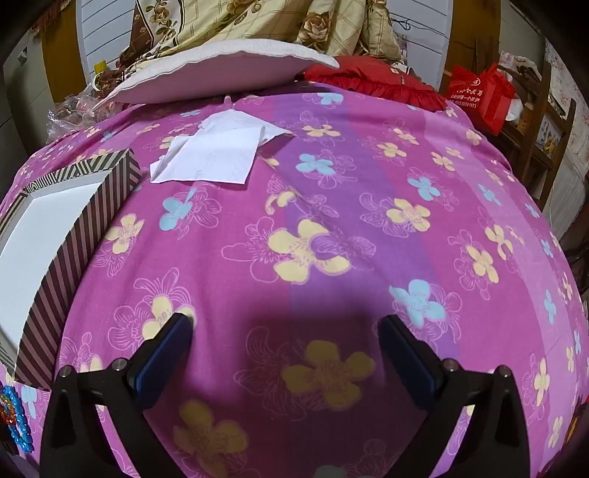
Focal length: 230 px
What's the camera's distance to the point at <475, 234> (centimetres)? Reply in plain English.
From the lens, the point at <475, 234> is about 15.4 cm away.
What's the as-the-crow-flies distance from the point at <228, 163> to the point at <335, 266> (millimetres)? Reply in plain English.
The distance from the point at <228, 163> to the point at <335, 266> is 121 mm.
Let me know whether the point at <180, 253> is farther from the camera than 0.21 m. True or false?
False.
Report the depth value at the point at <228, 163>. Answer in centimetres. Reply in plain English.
In this image, the depth of the point at <228, 163> is roughly 17.5 cm.
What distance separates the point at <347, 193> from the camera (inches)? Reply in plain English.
Relative to the camera, the point at <347, 193> sits at a depth of 6.9 in.
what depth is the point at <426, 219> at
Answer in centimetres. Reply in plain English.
In this image, the depth of the point at <426, 219> is roughly 16.1 cm.
